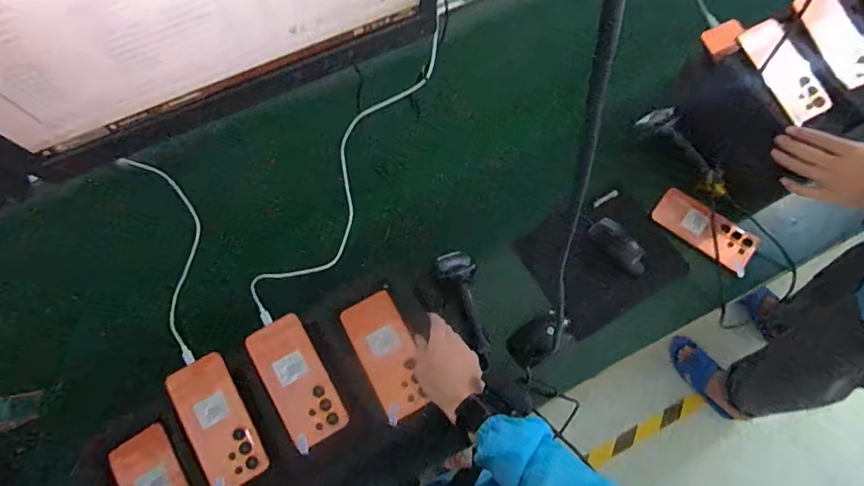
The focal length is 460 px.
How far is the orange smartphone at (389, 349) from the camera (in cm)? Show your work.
Edges: (361, 300), (416, 410)
Physical span parallel to the image plane ≈ 17.0 cm
Span in pixels = sqrt((416 - 361)^2 + (410 - 300)^2) = 123 px
Distance from the camera = focal length * physical span / span in pixels = 460 * 17.0 / 123 = 63.6 cm
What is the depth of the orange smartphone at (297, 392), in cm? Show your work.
Edges: (267, 325), (326, 438)
Physical span parallel to the image plane ≈ 17.3 cm
Span in pixels = sqrt((326 - 267)^2 + (438 - 325)^2) = 127 px
Distance from the camera = focal length * physical span / span in pixels = 460 * 17.3 / 127 = 62.7 cm
